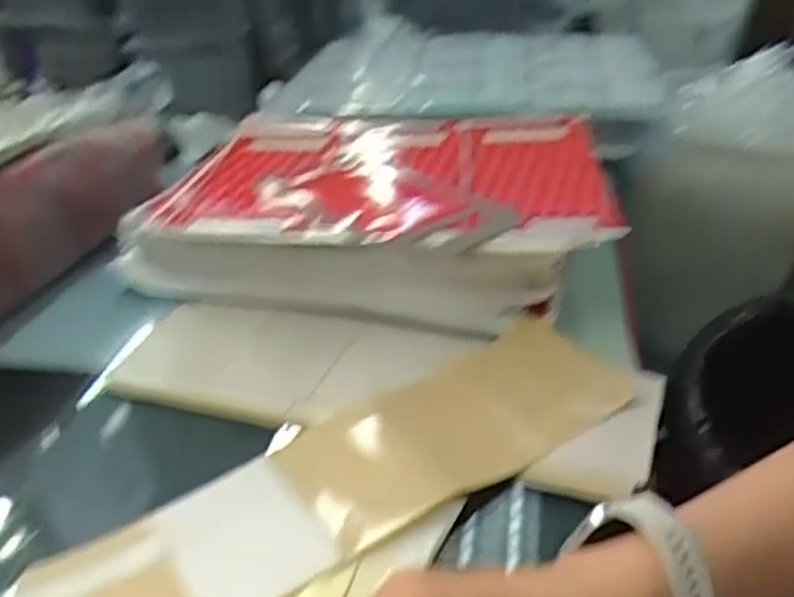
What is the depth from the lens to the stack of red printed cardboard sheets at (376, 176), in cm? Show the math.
Edges: (126, 222), (625, 222)
Real span across the view ≈ 38.2 cm
Span in pixels = 625 - 126 = 499 px
Focal length ≈ 730 px
Distance from the camera = focal length × real span / span in pixels = 730 × 38.2 / 499 = 55.9 cm
